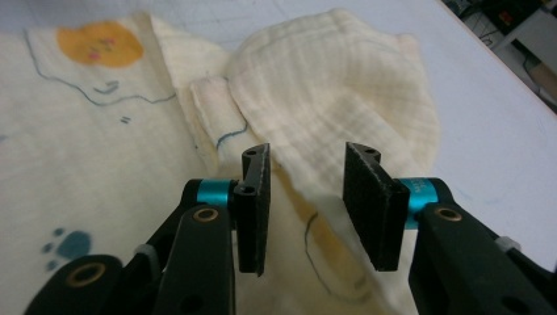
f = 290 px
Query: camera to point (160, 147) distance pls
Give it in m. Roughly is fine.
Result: Roughly 0.14 m.
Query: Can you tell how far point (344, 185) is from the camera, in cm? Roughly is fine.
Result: Roughly 10 cm.
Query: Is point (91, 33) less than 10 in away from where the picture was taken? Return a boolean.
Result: True
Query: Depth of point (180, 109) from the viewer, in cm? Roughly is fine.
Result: Roughly 15 cm.
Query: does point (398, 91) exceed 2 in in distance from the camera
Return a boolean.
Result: True
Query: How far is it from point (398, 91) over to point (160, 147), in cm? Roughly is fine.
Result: Roughly 12 cm.
